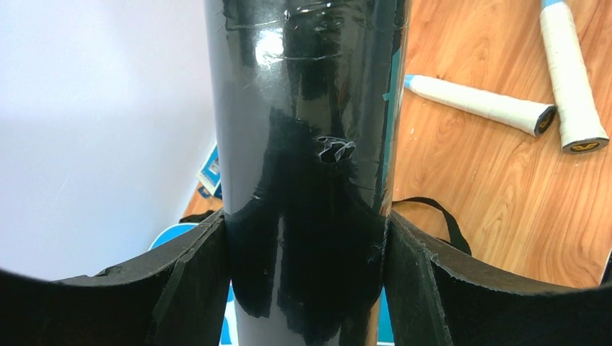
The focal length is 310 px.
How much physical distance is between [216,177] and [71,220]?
30.5cm

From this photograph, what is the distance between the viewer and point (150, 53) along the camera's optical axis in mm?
644

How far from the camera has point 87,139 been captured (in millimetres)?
610

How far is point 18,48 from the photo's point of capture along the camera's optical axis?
0.52 metres

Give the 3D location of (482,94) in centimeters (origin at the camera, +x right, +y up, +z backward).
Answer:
(18.4, 8.8, -33.5)

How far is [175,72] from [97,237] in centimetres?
39.4

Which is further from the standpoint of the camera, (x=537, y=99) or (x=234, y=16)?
(x=537, y=99)

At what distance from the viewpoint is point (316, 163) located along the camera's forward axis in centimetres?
9.1

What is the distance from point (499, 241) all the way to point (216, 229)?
28.2cm

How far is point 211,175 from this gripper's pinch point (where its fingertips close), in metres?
0.54

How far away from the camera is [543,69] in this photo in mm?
322

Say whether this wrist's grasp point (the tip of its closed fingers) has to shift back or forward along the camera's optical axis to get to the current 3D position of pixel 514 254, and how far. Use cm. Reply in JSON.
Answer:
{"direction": "forward", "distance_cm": 13.1}

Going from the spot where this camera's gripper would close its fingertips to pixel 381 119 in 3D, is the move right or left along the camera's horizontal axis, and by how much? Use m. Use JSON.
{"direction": "right", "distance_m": 0.022}

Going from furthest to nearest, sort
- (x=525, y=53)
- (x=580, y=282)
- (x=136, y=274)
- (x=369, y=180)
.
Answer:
(x=525, y=53)
(x=580, y=282)
(x=369, y=180)
(x=136, y=274)

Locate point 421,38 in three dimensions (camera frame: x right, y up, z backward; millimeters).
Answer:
(158, 200, -449)

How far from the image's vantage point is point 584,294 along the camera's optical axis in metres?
0.04

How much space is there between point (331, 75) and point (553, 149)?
11.96 inches

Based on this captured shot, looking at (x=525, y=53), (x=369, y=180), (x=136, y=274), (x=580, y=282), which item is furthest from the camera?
(x=525, y=53)

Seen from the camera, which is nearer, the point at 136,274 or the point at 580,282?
the point at 136,274

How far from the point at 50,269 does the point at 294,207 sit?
29.88 inches

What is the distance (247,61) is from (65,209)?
0.71 metres

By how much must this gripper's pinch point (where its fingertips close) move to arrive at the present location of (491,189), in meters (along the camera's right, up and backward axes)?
(0.183, 0.004, -0.164)

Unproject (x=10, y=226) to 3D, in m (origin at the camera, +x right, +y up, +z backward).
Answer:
(-0.554, -0.093, -0.567)

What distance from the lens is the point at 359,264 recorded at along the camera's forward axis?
10.7 cm

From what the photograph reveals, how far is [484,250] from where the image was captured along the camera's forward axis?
0.978 ft

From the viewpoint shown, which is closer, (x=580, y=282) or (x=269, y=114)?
(x=269, y=114)

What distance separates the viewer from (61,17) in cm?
54.8
